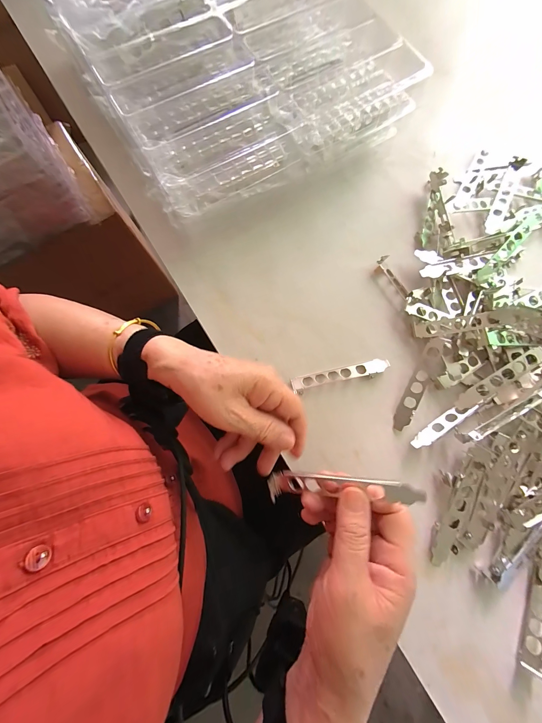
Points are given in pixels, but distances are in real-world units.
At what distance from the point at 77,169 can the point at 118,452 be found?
835 mm

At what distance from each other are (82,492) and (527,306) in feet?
1.534

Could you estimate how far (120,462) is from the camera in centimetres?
21.9

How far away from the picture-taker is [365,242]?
37.2 centimetres

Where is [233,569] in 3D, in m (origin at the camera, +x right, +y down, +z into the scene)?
(-0.041, 0.232, 0.324)

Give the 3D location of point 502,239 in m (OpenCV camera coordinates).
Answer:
(0.292, -0.154, 0.336)

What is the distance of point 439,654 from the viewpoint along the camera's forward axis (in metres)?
0.282

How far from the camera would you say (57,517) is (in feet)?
0.594

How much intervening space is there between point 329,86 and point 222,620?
609 mm

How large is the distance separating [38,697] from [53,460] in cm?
11.0

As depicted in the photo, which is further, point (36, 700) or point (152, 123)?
point (152, 123)

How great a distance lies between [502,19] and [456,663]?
3.045ft

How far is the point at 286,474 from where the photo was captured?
249mm

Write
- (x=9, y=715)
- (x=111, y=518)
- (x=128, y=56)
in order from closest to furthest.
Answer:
(x=9, y=715), (x=111, y=518), (x=128, y=56)

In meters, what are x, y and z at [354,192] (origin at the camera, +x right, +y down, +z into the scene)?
(0.121, -0.243, 0.385)

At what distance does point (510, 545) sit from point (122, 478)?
382 millimetres

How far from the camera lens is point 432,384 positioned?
33.3 cm

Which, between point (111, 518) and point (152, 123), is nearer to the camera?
point (111, 518)

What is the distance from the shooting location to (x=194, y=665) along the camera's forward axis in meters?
0.262

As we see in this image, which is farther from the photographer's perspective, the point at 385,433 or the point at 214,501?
the point at 214,501

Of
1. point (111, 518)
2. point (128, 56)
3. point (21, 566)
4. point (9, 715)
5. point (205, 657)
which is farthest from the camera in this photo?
point (128, 56)

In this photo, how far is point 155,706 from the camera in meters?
0.177

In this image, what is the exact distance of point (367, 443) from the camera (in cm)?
32.0
